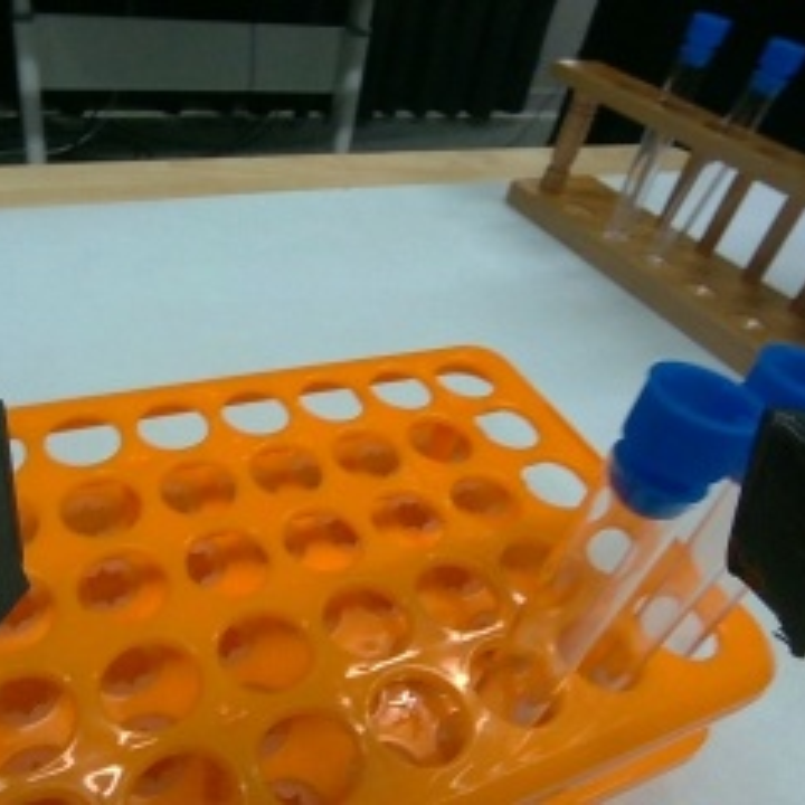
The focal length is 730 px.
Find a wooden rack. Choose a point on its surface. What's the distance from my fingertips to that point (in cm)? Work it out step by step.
Where the fingertips would meet: at (367, 452), depth ~ 11.4 cm
Wooden rack: at (712, 293), depth ~ 37.1 cm
Ahead = object depth - fingertip depth = 37.1 - 11.4 = 25.7 cm
Right of the fingertips ~ 19.9 cm
Down from the fingertips ~ -6.4 cm
Distance = sqrt(ahead**2 + right**2 + down**2) = sqrt(25.7**2 + 19.9**2 + (-6.4)**2) = 33.1 cm
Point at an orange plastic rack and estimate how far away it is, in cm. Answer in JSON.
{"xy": [293, 524], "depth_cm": 16.9}
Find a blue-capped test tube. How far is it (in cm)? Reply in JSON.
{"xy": [689, 431], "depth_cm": 9.8}
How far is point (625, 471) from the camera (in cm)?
10.8
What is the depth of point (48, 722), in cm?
12.9
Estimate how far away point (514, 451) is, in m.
0.198
